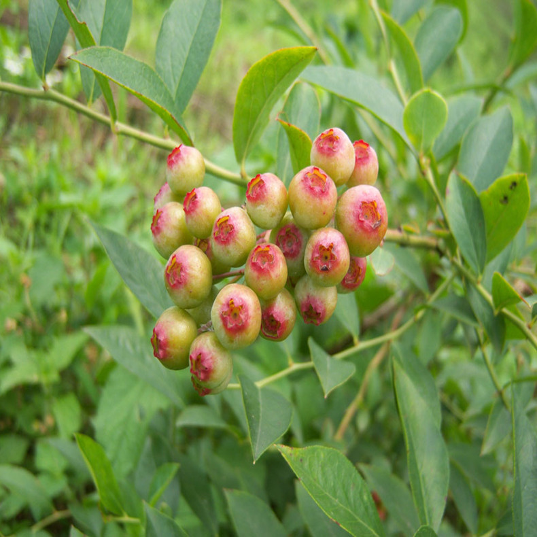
[INFO] the oval green leaf at (264, 94) distance from lens: 5.5 in
[INFO] depth to the point at (204, 268): 4.9 in
[INFO] the unripe blueberry at (361, 219) to the oval green leaf at (264, 94) straight line: 1.3 in
[INFO] measured depth of the unripe blueberry at (361, 219): 4.9 in
[INFO] sensor-to-green leaf at (423, 449) distance: 5.4 in
[INFO] 3D dist the blueberry cluster at (265, 256) to the green leaf at (423, 449): 1.9 in
[INFO] sensor-to-blueberry cluster distance: 4.8 in
